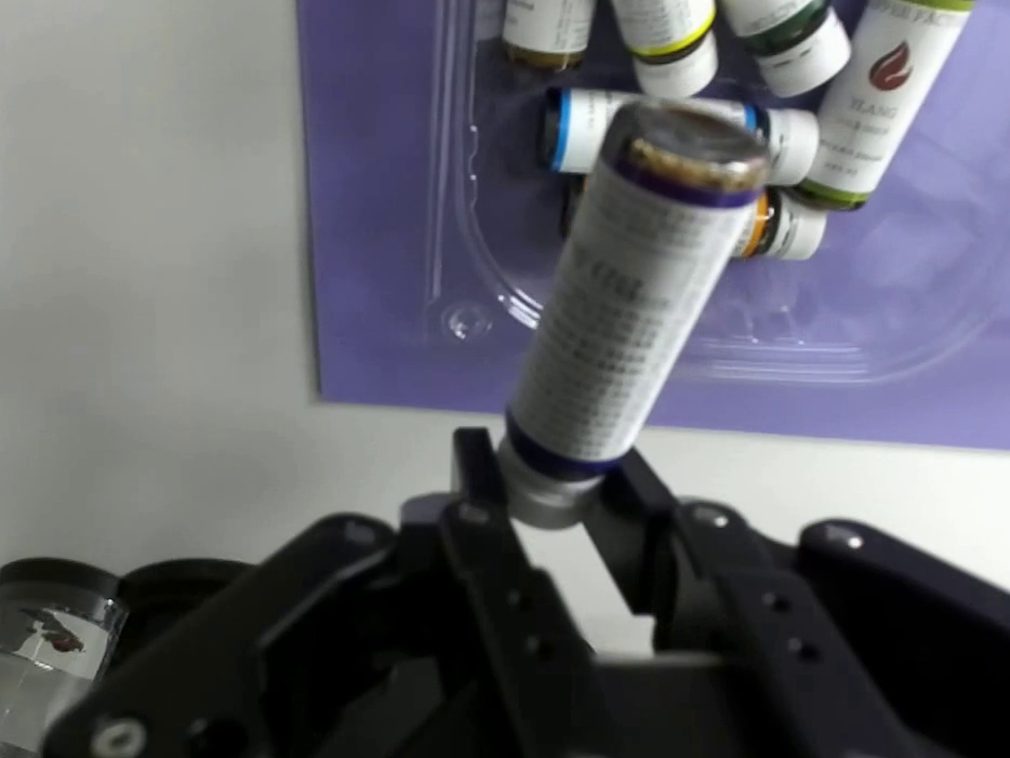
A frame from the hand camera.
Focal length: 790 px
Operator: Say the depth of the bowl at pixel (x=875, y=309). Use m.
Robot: Around 0.283 metres.
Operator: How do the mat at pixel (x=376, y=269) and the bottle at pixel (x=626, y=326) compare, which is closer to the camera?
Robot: The bottle.
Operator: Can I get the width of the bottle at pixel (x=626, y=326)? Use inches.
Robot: Around 0.9 inches.
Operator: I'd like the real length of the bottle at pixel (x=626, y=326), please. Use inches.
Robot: Around 3.2 inches.
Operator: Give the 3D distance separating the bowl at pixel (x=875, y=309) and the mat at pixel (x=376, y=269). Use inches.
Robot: Around 7.1 inches.
